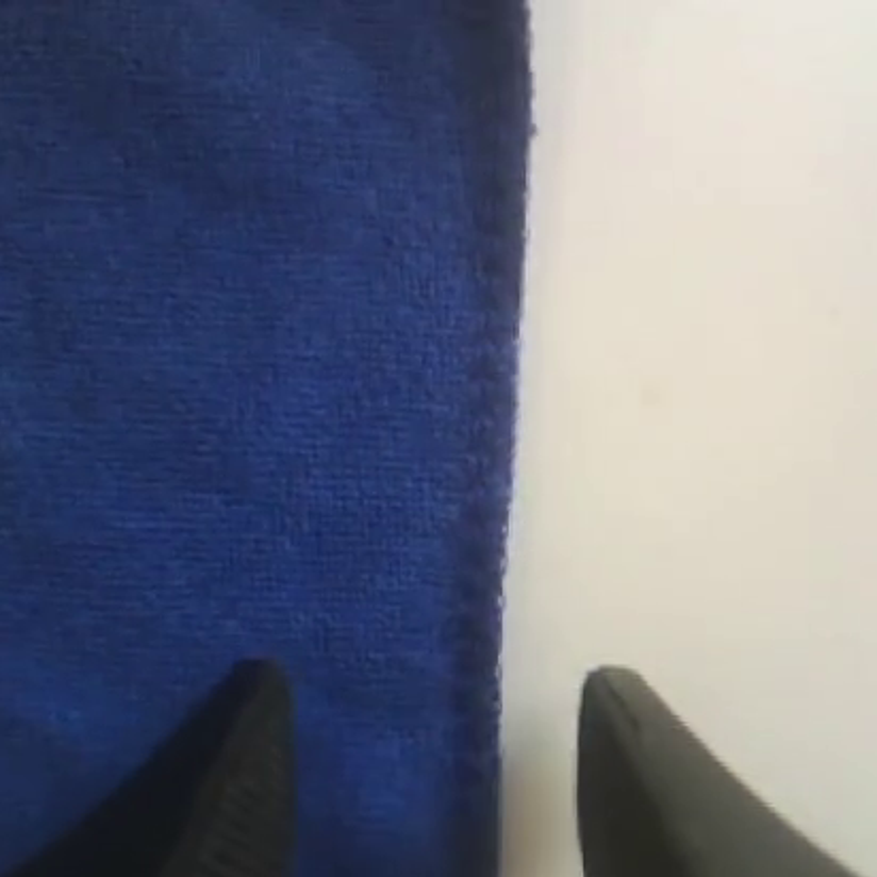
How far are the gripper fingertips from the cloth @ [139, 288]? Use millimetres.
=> 64
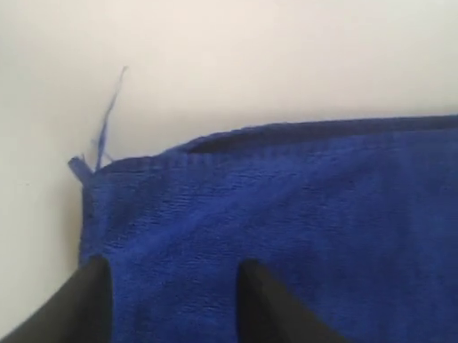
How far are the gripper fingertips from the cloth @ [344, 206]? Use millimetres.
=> 97
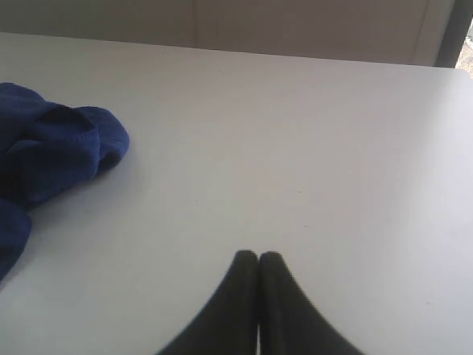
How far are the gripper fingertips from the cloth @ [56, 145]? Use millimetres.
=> 284
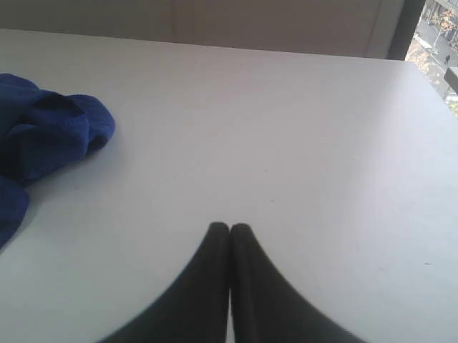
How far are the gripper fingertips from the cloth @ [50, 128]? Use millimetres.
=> 285
